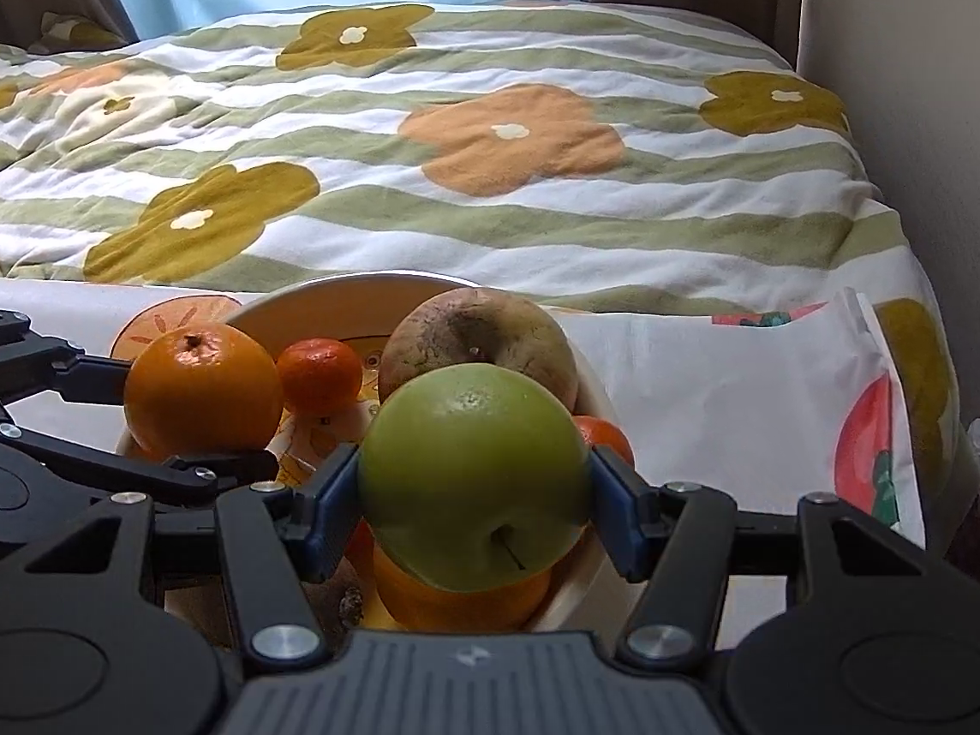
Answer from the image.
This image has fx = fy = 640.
A time-of-flight sensor at the camera times light round trips. Which gives the longer round trip: the brown kiwi located at 338,598 or the green apple located at 475,478?
=> The brown kiwi.
In image coordinates where y increases downward, which object has the smaller y value: the green apple located at 475,478 or the brown kiwi located at 338,598?
=> The green apple.
To back away from the brown kiwi located at 338,598, should the gripper move toward the left or right side of the image?
=> Right.
To spot the brown kiwi located at 338,598 near the end of an edge-to-edge sweep of the photo, should the sweep begin at the left or right edge?
=> Right.
